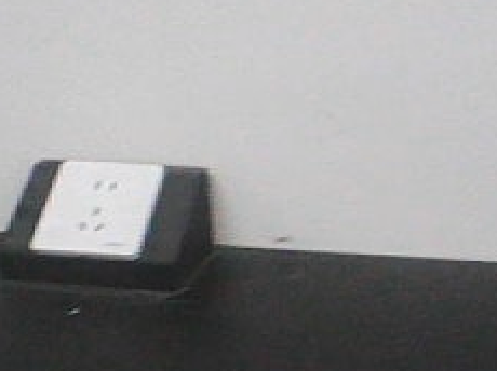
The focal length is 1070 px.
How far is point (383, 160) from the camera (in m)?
0.80
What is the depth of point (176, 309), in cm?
75.5
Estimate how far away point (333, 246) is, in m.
0.84
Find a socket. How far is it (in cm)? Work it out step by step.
Position in the image: (126, 225)
Edges: (14, 217), (210, 231)
Apparent span = sqrt((210 - 14)**2 + (231 - 217)**2) = 196 px
Actual span ~ 14.7 cm
Depth = focal length * actual span / apparent span = 1070 * 14.7 / 196 = 80.2 cm
